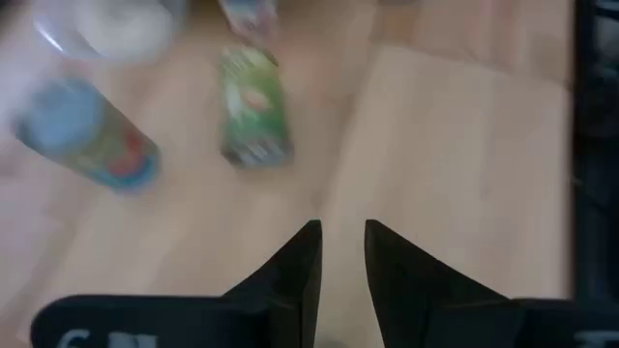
Scanning this image right to left, as in Arabic, would you reach the silvery-topped can at [73, 129] after or before the centre?
A: after B: before
A: after
If the toppled green can at [256, 146] is towed to the left on screen, is it being pulled toward the silvery-topped can at [73, 129]?
A: no B: yes
B: yes
